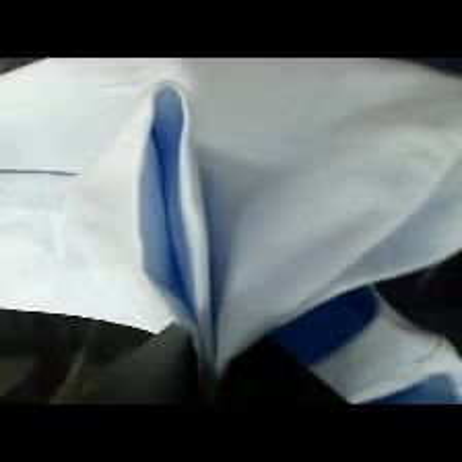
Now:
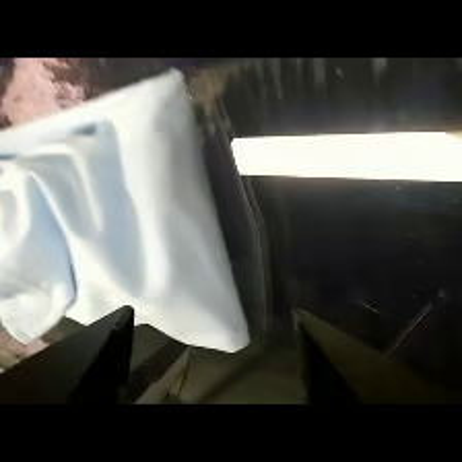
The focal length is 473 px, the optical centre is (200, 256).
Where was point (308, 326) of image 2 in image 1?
on the gripper
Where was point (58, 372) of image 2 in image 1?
on the gripper
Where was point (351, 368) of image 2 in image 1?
on the gripper
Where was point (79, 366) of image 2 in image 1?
on the gripper
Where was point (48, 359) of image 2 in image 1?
on the gripper
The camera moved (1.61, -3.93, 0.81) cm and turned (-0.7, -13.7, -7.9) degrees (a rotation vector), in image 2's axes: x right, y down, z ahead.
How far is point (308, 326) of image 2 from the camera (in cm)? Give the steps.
In image 1: it moves with the camera, so can't triangulate
Estimated depth: about 14.7 cm
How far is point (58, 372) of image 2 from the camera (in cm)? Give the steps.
In image 1: it moves with the camera, so can't triangulate
Estimated depth: about 11.3 cm
